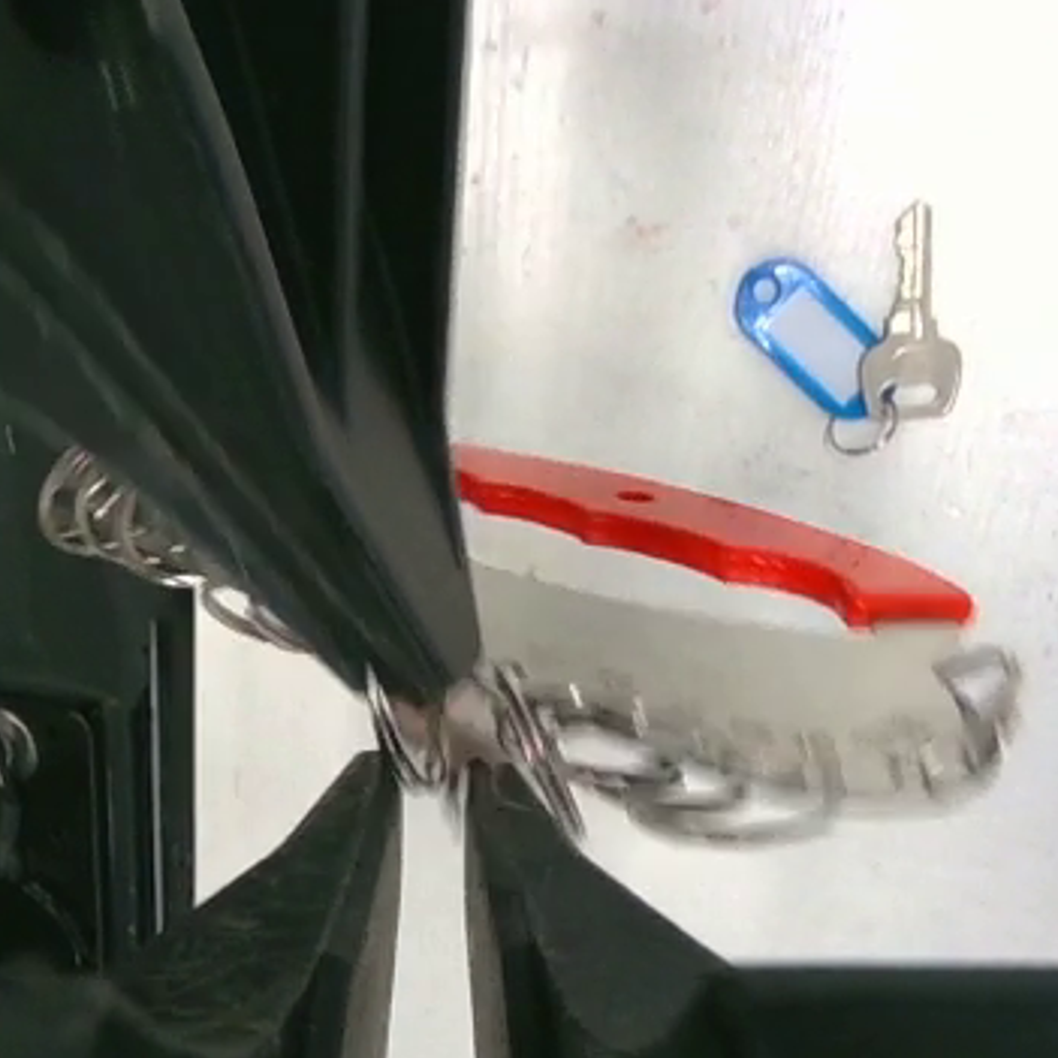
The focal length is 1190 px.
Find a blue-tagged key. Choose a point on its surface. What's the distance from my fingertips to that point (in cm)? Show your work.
Where the fingertips would meet: at (431, 787), depth ≈ 14.9 cm
Blue-tagged key: at (800, 324), depth ≈ 30.5 cm
Ahead = object depth − fingertip depth = 30.5 − 14.9 = 15.6 cm
Right of the fingertips ≈ 9.2 cm
Down from the fingertips ≈ -10.0 cm
Distance = √(ahead² + right² + down²) = √(15.6² + 9.2² + (-10.0)²) = 20.7 cm
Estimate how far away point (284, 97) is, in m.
0.102
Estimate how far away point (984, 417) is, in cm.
30.4
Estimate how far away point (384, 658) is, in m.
0.123
